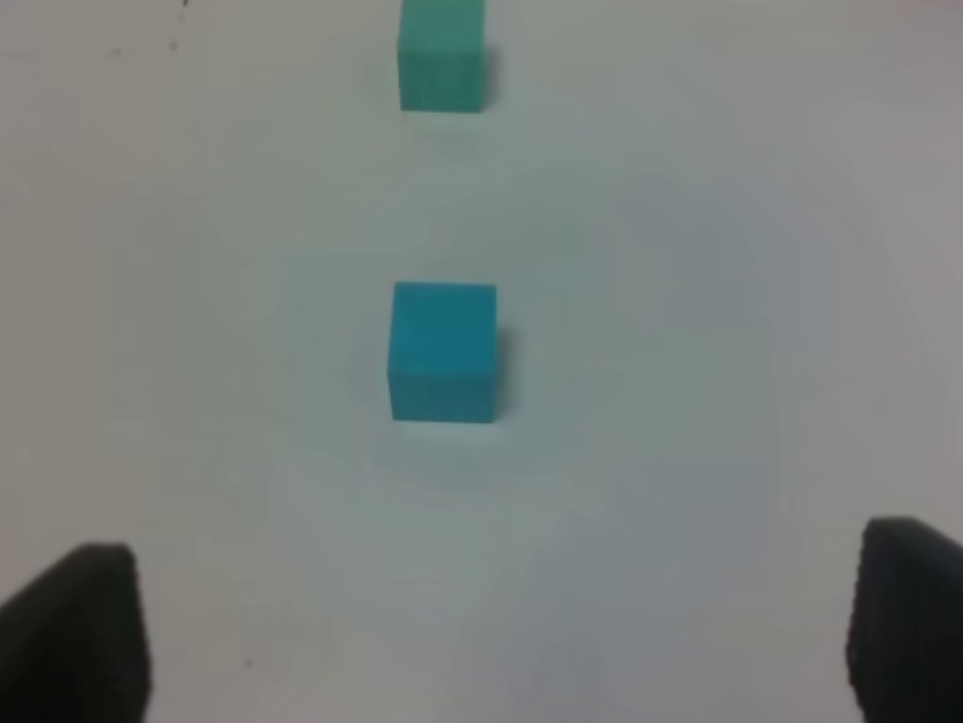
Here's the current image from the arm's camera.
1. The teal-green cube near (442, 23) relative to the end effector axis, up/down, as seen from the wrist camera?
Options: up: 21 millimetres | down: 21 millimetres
up: 21 millimetres
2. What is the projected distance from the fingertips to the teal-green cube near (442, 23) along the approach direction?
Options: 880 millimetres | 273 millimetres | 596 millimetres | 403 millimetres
403 millimetres
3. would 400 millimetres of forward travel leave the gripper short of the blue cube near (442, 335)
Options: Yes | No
No
